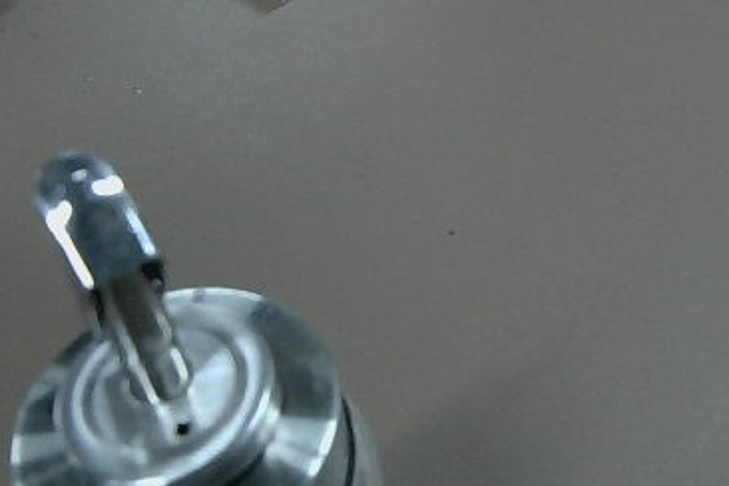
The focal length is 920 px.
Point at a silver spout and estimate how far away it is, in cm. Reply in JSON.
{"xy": [86, 206], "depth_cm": 11.8}
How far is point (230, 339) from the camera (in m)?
0.145
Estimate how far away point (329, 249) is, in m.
0.383
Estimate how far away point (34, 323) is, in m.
0.365
